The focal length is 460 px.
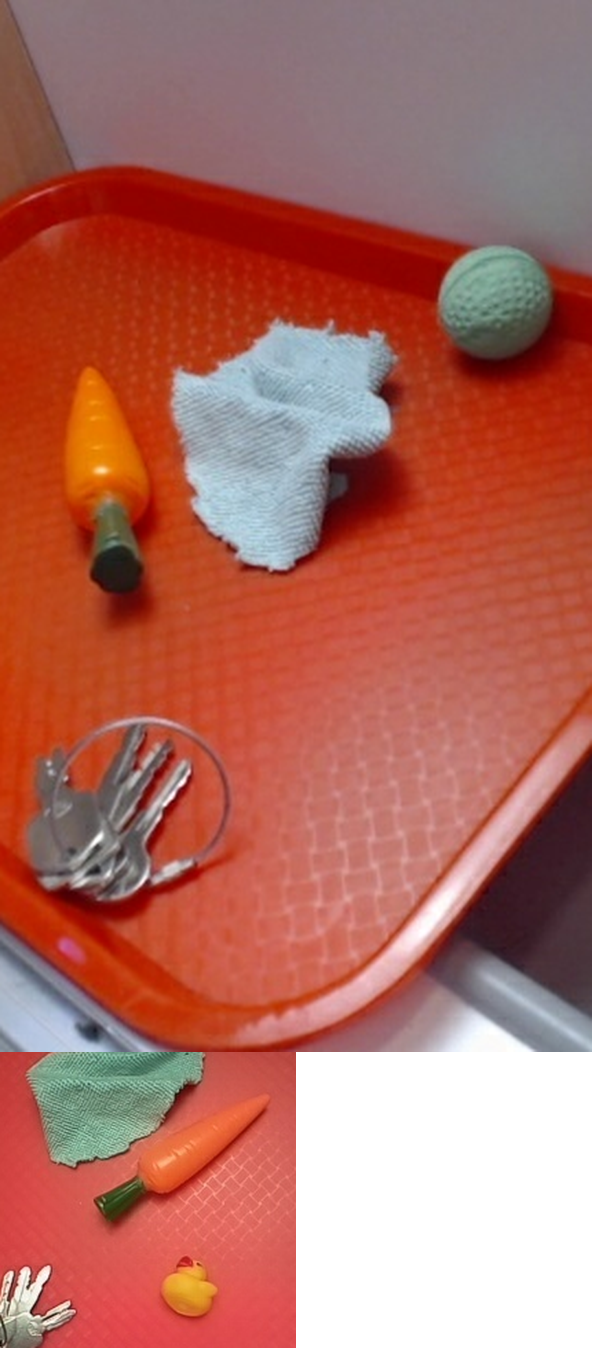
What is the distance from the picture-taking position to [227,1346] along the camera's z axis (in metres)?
0.276

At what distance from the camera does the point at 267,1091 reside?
0.305 metres

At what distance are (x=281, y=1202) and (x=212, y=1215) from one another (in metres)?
0.045

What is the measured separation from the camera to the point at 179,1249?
0.290 metres

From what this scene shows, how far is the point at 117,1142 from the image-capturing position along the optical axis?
0.306m

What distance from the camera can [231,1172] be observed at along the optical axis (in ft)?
0.974

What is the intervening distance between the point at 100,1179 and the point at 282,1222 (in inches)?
4.81

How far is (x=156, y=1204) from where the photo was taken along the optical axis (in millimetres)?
297

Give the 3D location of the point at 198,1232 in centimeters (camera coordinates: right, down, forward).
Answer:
(3.2, 2.1, 29.1)

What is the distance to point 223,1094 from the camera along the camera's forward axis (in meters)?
0.308

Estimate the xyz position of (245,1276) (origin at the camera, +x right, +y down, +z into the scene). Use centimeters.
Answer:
(6.2, 4.8, 28.3)

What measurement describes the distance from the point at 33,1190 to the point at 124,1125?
0.074 m

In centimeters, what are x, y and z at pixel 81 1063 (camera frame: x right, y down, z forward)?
(-4.2, -8.7, 30.0)

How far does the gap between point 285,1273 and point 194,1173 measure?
8.6 cm

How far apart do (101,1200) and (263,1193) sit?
10.4 cm

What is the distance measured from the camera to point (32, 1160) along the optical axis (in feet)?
1.020

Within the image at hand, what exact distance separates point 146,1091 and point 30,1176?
9.4cm

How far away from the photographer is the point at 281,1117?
301 mm
